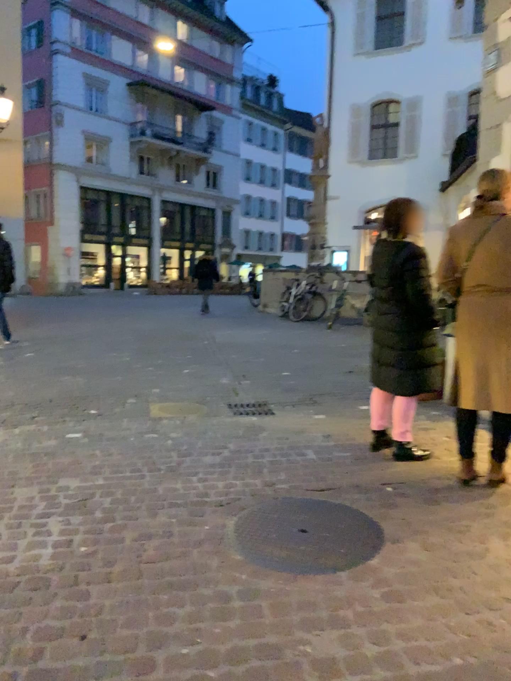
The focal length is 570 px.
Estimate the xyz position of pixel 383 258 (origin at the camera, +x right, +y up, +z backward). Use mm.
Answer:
(788, 459, -3465)

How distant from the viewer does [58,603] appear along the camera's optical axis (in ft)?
6.82

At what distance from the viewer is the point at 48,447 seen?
3766 millimetres

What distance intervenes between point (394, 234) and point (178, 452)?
6.35 feet

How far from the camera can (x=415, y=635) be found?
1.87 m

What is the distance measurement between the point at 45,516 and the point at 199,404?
217cm

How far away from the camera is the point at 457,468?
132 inches

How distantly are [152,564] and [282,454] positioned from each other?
147 centimetres

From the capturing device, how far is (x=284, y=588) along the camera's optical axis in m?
2.18

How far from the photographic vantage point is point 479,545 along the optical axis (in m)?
2.45

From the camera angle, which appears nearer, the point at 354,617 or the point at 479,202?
the point at 354,617

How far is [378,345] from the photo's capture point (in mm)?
3549

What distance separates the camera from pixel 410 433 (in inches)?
152

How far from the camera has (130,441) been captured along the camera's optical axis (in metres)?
3.89

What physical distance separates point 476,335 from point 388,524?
3.53ft

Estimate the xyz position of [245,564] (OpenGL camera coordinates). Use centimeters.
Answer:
(-4, -96, -235)

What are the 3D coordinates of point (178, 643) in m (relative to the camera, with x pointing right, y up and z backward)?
(-0.25, -1.02, -1.85)

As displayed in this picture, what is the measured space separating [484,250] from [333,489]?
151 cm

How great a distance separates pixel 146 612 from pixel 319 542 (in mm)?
846
